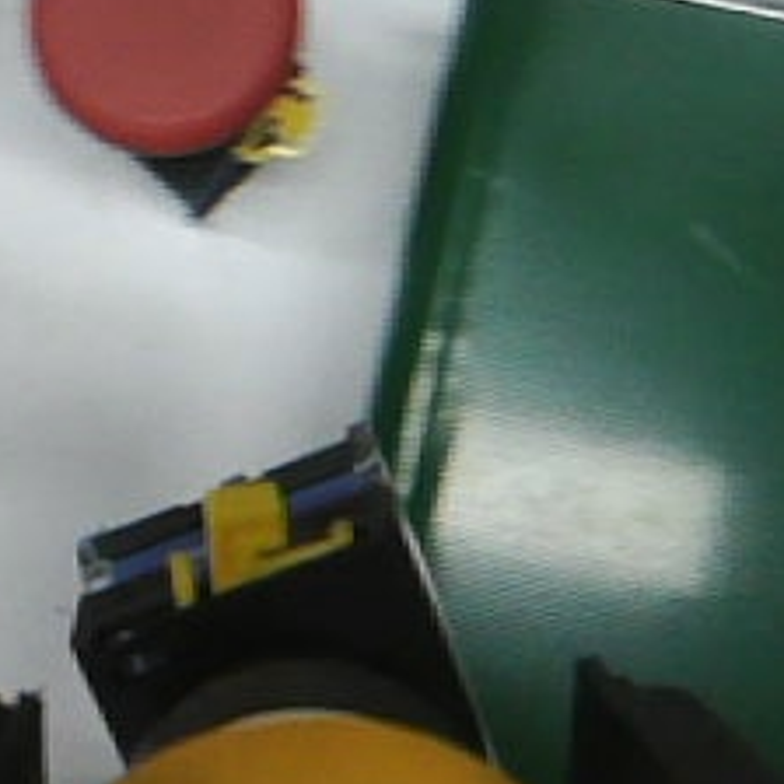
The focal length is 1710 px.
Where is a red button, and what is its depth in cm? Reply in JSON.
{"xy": [169, 1], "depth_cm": 23.5}
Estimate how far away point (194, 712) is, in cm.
13.7
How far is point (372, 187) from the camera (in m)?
0.311
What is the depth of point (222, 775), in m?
0.105
